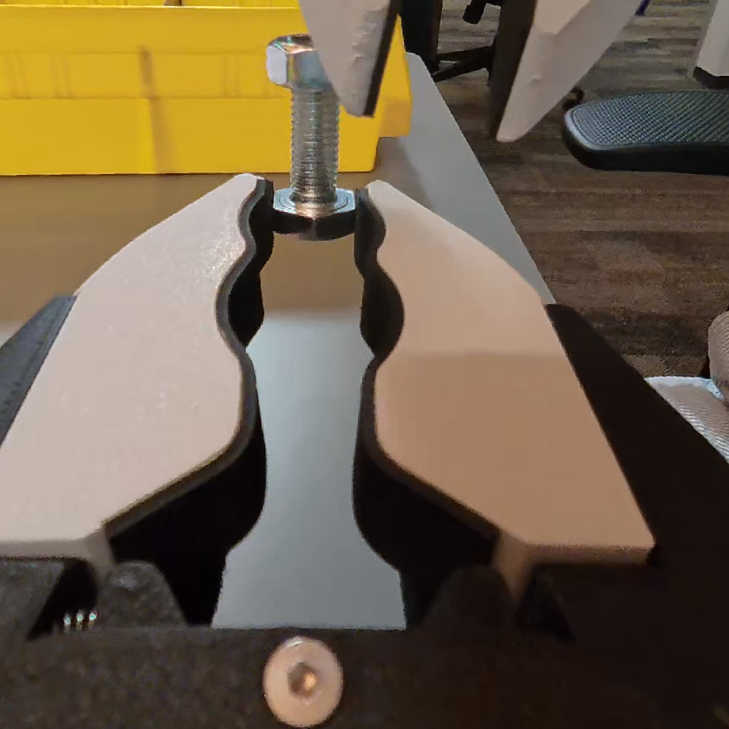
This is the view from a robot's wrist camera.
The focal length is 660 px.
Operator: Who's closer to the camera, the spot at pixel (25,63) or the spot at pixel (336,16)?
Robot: The spot at pixel (336,16)
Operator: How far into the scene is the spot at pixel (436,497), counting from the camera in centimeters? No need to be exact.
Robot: Approx. 7 centimetres
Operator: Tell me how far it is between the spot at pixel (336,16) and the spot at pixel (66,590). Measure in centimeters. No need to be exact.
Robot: Approx. 8 centimetres
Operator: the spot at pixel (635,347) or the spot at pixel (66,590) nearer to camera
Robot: The spot at pixel (66,590)
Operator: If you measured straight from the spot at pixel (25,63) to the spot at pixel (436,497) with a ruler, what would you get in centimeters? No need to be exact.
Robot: Approx. 35 centimetres
